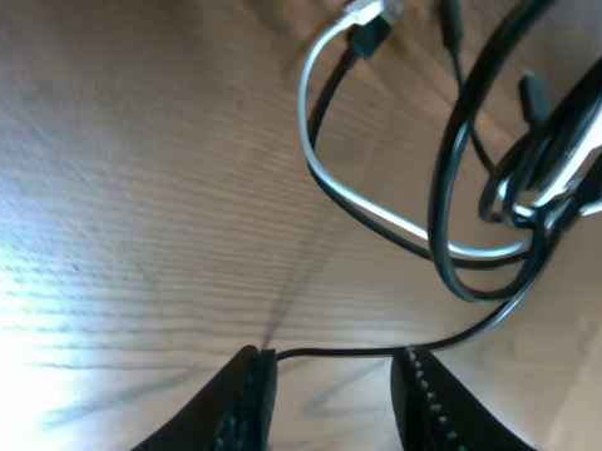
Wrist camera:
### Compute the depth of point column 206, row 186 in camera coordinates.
It's 0.197 meters away.

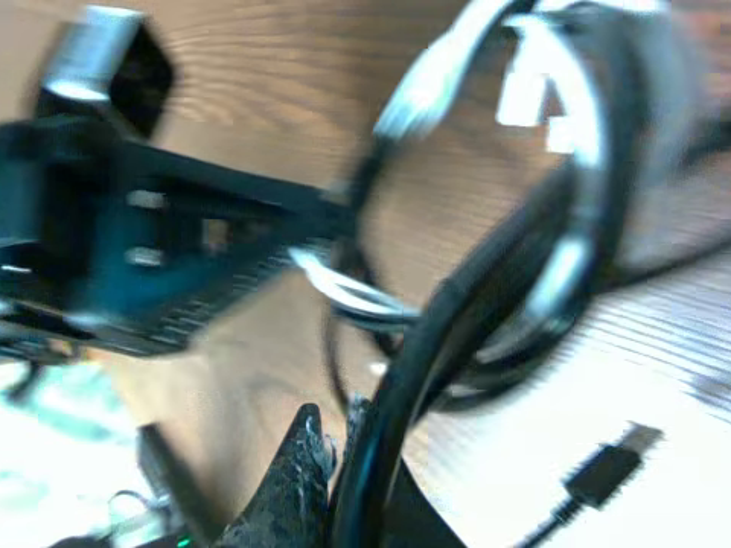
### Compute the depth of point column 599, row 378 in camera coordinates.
It's 0.202 meters away.

